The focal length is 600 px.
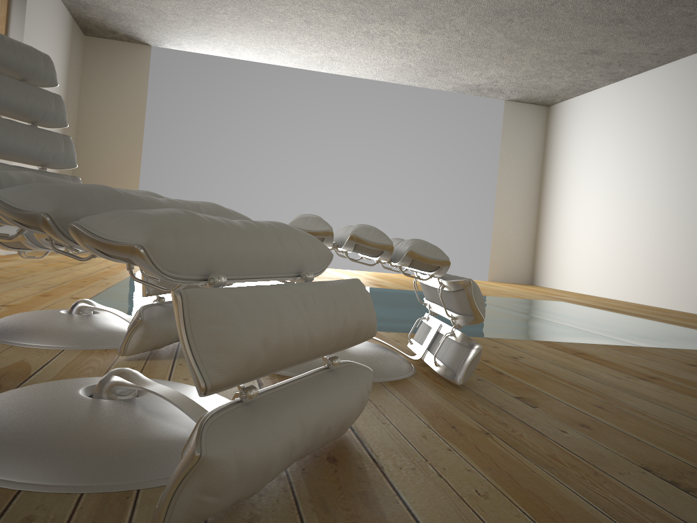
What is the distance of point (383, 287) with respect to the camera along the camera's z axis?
517 centimetres

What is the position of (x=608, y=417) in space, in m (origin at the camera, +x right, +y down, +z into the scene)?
(0.64, 0.43, 1.48)

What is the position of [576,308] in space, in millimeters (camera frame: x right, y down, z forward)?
(1831, 520, 4851)

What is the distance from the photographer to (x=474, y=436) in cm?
123

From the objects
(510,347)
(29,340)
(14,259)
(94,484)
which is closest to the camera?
(94,484)

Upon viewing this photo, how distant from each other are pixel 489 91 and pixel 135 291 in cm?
585

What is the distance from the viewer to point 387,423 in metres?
1.27

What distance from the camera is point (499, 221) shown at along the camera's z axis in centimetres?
815

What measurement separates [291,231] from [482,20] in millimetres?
4913

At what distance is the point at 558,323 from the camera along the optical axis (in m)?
3.54

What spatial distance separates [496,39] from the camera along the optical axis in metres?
5.85

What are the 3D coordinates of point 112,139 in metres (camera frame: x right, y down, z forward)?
(-2.76, -1.21, 7.05)

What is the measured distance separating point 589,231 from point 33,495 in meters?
7.13

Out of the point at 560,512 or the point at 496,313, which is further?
the point at 496,313

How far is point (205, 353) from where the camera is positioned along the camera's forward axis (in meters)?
0.69

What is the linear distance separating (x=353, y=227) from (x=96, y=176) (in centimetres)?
613

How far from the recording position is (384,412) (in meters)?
1.35

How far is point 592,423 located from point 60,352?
138cm

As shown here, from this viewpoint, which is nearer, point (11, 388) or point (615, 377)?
point (11, 388)

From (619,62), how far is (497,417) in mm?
5863

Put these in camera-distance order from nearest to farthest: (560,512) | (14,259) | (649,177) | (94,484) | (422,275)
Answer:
(94,484) → (560,512) → (422,275) → (14,259) → (649,177)

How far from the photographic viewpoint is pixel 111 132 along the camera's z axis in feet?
23.1
